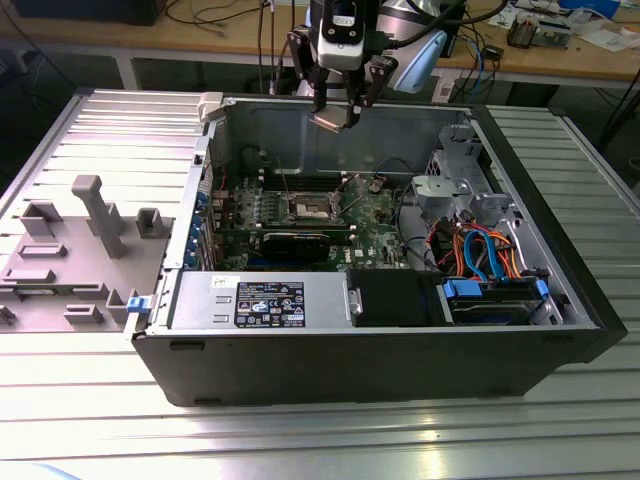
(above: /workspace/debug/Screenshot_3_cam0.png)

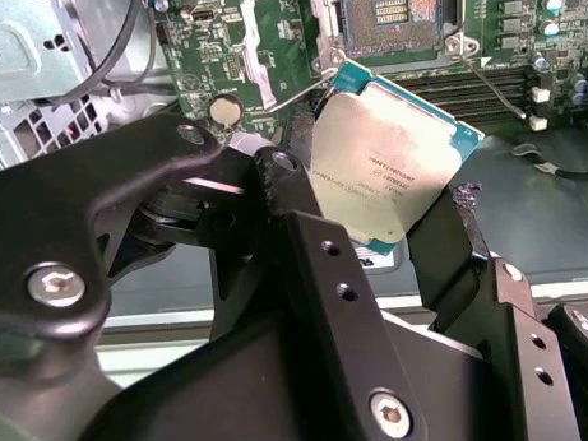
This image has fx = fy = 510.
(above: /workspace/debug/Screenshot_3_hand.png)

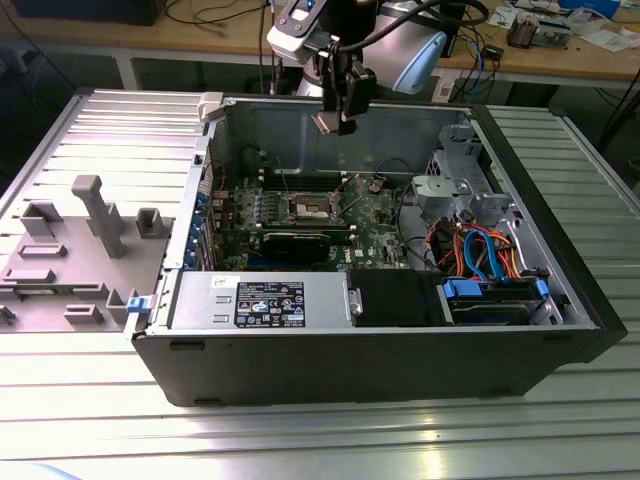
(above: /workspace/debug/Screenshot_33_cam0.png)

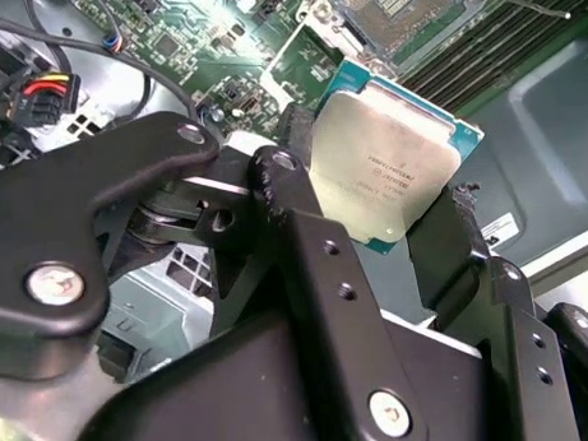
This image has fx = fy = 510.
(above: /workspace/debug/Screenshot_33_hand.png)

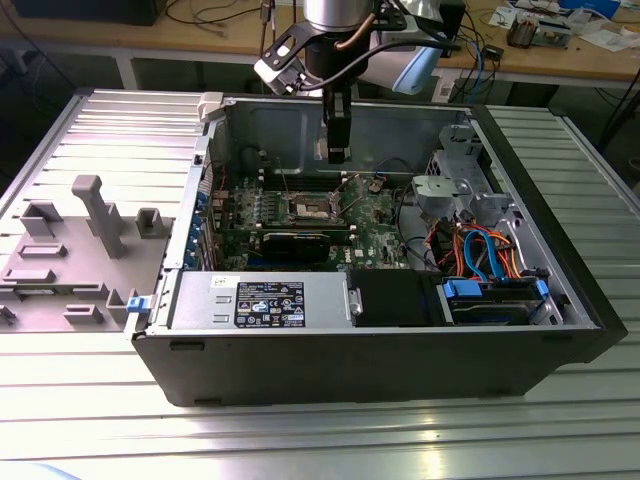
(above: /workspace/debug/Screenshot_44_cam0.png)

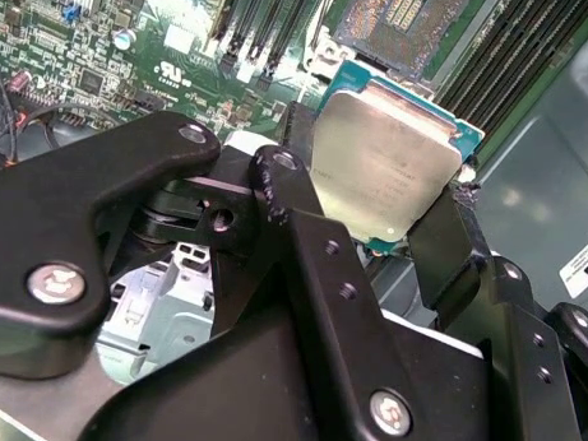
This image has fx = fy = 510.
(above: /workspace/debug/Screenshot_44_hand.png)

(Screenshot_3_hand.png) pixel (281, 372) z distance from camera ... 7.1 centimetres
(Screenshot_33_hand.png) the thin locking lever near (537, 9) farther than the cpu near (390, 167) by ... 13.1 centimetres
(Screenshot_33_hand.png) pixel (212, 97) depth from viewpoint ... 33.0 centimetres
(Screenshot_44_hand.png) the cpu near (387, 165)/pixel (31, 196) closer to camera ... pixel (31, 196)
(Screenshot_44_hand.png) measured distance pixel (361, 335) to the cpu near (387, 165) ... 7.9 centimetres
